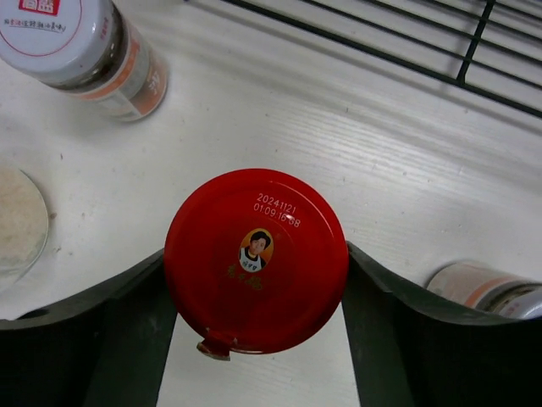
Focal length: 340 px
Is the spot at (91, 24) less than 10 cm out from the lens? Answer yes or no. No
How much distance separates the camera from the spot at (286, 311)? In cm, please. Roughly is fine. Around 11 cm.
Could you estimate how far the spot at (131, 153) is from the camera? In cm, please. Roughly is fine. I'd estimate 25 cm.
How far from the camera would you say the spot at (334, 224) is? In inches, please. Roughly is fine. It's about 5 in away.
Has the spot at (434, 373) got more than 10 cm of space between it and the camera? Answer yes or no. No
